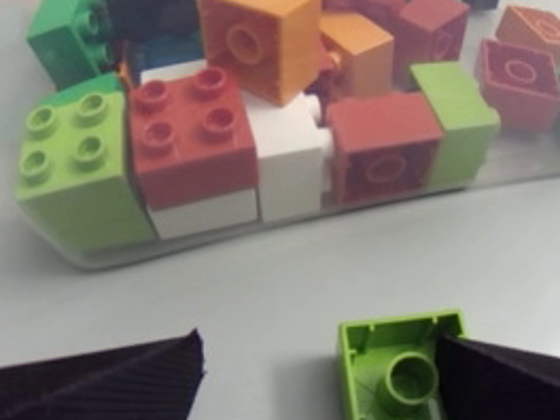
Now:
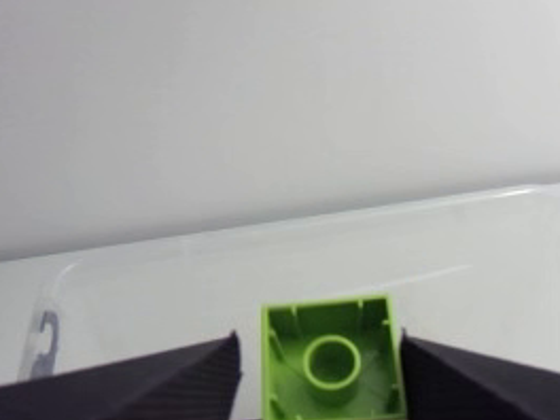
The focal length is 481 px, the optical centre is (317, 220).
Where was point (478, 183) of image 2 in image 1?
out of view
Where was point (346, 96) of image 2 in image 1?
out of view
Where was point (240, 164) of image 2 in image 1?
out of view
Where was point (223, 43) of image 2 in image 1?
out of view
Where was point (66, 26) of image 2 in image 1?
out of view
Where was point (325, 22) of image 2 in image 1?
out of view
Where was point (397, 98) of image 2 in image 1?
out of view
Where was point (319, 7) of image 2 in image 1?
out of view
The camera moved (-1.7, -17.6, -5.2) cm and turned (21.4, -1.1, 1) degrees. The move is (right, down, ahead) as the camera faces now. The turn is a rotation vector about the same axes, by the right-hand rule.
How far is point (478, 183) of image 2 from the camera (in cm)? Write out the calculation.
Same point in image 1: out of view, so can't triangulate
Depth ≈ 60.7 cm
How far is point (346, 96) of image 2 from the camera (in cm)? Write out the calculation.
Same point in image 1: out of view, so can't triangulate
Depth ≈ 49.9 cm
